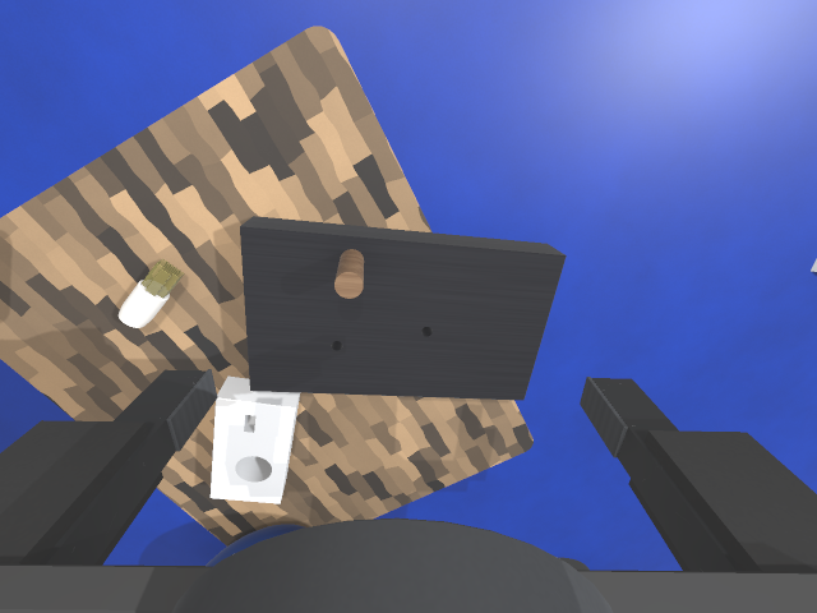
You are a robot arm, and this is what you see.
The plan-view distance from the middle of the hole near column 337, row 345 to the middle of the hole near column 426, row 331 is 4.7 centimeters.
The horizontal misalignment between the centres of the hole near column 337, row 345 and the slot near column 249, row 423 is 7.2 centimeters.
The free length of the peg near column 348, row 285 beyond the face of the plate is 3.2 centimeters.
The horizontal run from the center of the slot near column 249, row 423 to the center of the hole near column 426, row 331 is 11.4 centimeters.
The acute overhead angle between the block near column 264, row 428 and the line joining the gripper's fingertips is 78°.
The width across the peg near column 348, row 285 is 1.1 centimeters.
